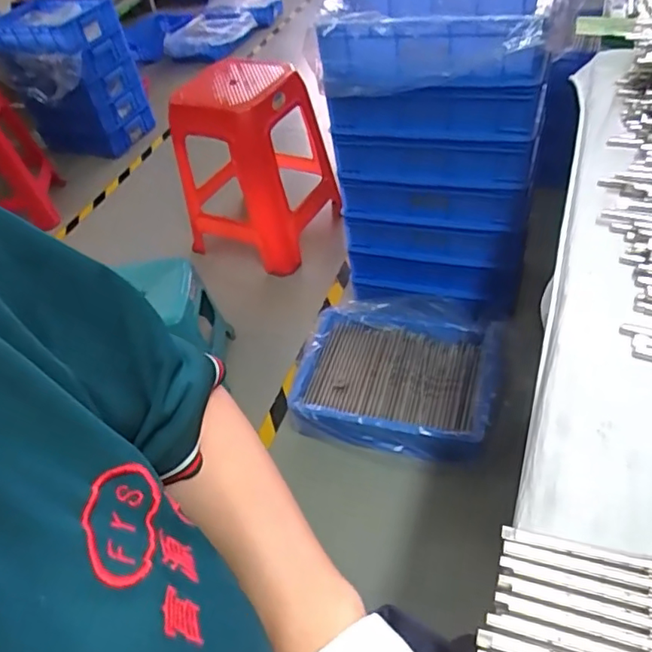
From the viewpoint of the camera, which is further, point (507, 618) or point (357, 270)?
point (357, 270)

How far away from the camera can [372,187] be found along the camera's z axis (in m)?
1.26

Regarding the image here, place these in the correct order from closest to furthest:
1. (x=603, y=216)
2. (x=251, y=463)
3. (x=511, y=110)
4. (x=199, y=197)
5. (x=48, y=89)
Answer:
(x=251, y=463)
(x=603, y=216)
(x=511, y=110)
(x=199, y=197)
(x=48, y=89)

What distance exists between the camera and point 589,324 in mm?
427

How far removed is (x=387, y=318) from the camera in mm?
1343

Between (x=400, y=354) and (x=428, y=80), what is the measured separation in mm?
575

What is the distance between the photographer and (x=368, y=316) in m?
1.35

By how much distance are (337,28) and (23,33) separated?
1.70 metres

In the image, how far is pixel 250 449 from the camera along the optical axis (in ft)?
1.14

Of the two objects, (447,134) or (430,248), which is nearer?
(447,134)

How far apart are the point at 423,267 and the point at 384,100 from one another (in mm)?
406

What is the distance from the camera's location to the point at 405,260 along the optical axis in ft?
4.44

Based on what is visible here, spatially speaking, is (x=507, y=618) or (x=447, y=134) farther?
(x=447, y=134)

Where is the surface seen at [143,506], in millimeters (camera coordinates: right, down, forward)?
(-69, 68, 215)

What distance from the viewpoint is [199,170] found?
1.71 meters

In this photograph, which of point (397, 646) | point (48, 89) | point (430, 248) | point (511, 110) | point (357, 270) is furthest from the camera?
point (48, 89)

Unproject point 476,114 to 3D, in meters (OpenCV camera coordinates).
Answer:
(0.281, -0.392, 1.053)

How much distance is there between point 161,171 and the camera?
2460mm

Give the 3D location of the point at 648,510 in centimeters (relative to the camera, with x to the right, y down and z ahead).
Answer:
(18.3, 10.5, 32.2)

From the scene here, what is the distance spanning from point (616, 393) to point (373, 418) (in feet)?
2.56

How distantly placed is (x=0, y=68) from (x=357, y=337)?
193.4 cm

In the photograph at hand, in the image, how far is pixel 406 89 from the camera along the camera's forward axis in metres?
1.07

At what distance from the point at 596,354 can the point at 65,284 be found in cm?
35.1
